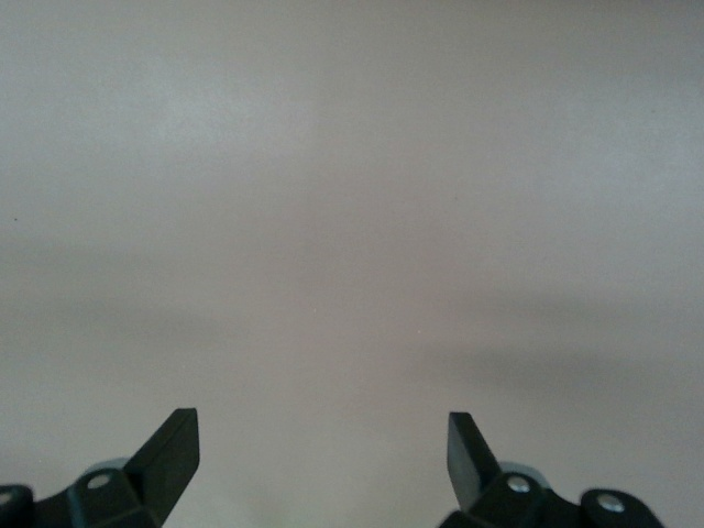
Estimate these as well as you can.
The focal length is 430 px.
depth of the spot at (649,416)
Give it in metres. The depth is 0.536 metres.
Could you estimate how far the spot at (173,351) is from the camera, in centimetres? The depth is 56.5 centimetres.
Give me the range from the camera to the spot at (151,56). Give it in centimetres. 49.1 centimetres, roughly.
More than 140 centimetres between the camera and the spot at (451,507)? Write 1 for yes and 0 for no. 0
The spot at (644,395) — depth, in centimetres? 53.2 centimetres, roughly.
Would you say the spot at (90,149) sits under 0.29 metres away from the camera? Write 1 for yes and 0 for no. 0
